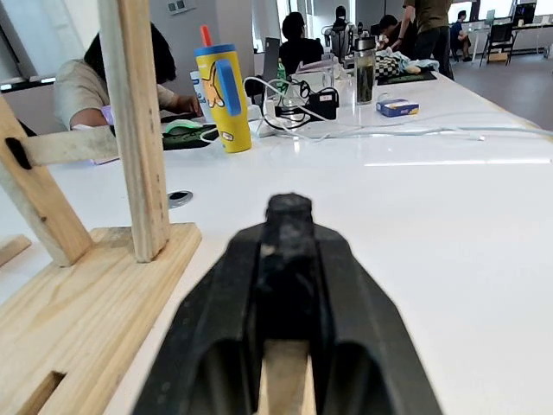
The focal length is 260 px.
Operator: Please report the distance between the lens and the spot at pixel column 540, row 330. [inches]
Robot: About 6.3 inches
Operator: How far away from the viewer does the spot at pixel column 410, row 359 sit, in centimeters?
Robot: About 5.6 centimeters
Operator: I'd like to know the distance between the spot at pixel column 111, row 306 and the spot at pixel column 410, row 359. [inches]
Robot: About 8.3 inches
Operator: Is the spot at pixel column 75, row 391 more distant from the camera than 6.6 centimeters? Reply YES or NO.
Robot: YES
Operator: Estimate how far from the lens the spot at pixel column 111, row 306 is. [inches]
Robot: About 7.7 inches
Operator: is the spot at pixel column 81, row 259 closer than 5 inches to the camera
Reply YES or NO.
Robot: NO
